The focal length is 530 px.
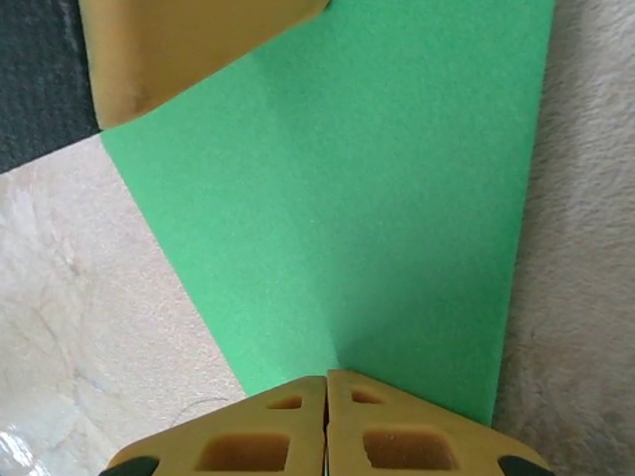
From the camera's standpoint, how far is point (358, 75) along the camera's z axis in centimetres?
7.4

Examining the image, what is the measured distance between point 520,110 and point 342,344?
0.163ft

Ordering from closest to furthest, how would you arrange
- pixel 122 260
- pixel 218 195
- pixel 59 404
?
pixel 218 195 < pixel 122 260 < pixel 59 404

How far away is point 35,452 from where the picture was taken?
0.24 meters

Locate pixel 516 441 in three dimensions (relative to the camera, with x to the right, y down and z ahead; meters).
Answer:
(0.026, 0.026, 0.069)

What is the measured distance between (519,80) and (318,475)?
0.05 meters

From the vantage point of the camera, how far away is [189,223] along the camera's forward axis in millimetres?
114

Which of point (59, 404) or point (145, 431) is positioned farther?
point (59, 404)

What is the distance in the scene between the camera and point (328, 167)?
83mm

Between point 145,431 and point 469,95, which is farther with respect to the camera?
point 145,431

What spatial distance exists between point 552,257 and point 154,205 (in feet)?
0.29

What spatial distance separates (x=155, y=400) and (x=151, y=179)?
6.6cm

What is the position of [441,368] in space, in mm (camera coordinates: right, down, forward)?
(19, 19, 80)

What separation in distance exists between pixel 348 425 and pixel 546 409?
2.7 centimetres

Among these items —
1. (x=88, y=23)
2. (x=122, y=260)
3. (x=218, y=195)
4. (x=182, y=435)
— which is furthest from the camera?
(x=122, y=260)

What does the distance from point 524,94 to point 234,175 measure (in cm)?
5.6

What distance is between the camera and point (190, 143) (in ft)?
0.35

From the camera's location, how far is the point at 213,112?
0.10 m

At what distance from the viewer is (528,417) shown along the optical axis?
74 millimetres

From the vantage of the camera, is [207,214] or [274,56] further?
[207,214]

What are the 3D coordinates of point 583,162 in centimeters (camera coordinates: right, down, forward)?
(3.1, -0.9, 6.0)

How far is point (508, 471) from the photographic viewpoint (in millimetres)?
62

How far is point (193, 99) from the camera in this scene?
10.1 cm
